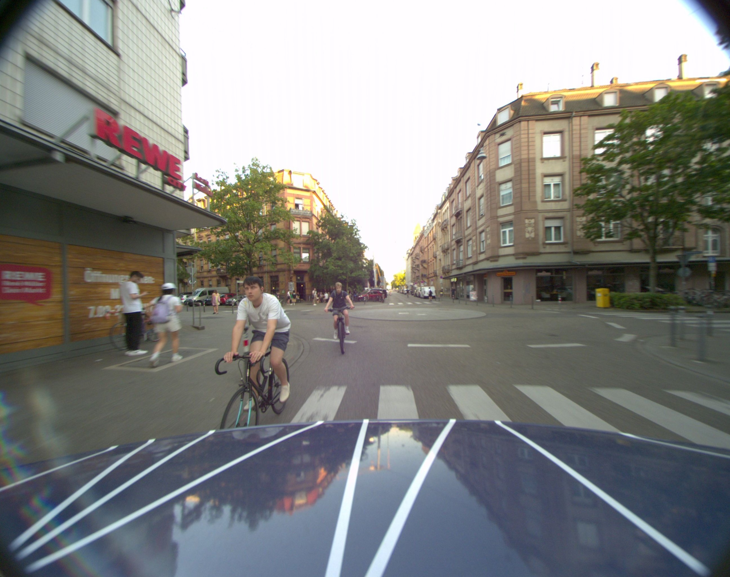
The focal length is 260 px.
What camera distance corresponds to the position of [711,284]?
18.1m

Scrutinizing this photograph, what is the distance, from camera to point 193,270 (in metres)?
20.9

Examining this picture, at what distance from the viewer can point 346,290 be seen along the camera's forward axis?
3632 cm

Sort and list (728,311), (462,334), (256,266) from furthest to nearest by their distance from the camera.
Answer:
(256,266), (728,311), (462,334)

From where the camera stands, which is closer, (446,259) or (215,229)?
(215,229)

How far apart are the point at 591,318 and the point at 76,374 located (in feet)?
60.3

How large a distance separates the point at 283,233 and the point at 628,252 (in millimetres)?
32040

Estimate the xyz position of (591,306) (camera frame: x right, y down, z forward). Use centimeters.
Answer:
(1627, 112, 1854)

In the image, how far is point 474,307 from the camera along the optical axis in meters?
20.5

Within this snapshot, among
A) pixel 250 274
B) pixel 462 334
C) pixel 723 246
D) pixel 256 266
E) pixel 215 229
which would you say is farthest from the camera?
pixel 250 274

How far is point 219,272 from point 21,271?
137 ft

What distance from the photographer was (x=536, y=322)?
11.4 metres

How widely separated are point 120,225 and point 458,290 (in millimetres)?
34064

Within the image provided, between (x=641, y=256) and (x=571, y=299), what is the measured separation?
608cm

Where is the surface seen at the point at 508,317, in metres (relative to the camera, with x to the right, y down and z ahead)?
(7.53, 1.37, 13.61)

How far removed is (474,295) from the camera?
26448mm

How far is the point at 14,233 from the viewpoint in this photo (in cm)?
475

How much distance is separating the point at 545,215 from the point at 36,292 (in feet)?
89.3

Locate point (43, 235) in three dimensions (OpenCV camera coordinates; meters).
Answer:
(-6.49, -1.11, 5.14)

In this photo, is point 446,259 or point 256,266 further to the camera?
point 446,259

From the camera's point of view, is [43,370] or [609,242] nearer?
[43,370]

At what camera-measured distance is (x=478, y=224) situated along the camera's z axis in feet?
87.6

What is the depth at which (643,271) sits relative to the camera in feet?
74.5
